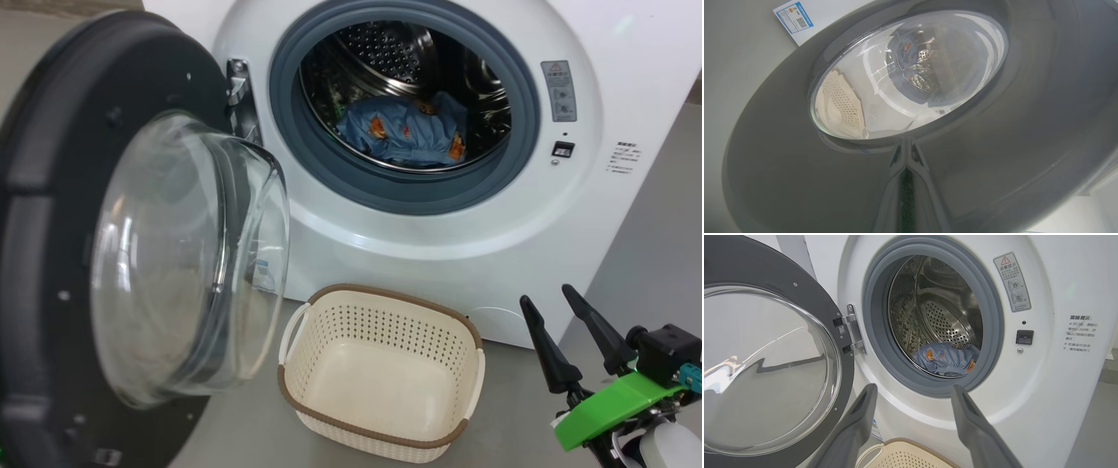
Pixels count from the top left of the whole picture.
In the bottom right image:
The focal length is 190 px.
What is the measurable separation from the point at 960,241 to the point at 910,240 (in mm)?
87

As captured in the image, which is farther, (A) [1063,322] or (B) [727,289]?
(B) [727,289]

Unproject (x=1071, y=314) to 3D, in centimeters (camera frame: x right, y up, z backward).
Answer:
(19.1, 4.4, -21.9)

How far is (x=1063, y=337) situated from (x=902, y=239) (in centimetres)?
28.3

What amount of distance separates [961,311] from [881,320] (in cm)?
30.2

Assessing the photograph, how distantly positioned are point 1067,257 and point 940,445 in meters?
0.437

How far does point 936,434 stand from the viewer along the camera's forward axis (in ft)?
1.472

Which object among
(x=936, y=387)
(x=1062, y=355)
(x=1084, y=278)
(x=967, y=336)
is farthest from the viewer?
(x=967, y=336)

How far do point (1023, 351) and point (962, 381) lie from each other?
0.124 metres

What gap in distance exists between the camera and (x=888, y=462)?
51.7 cm

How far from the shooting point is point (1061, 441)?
0.281 m

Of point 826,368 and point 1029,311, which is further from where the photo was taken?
point 826,368

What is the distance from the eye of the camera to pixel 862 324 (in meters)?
0.471

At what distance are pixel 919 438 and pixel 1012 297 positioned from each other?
411 millimetres

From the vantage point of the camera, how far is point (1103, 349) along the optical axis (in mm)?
213

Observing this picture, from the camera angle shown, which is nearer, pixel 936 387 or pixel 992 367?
pixel 992 367

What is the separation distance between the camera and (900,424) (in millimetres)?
528

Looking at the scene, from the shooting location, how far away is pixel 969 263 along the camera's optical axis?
0.902 feet

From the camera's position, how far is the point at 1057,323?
230mm

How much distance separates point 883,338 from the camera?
1.594ft

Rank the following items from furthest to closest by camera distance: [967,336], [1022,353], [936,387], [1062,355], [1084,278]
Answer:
[967,336] → [936,387] → [1022,353] → [1062,355] → [1084,278]

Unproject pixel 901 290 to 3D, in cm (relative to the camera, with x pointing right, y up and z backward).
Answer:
(-3.0, 19.6, -61.0)

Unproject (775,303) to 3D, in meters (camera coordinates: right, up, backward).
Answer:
(-0.277, 0.100, -0.375)
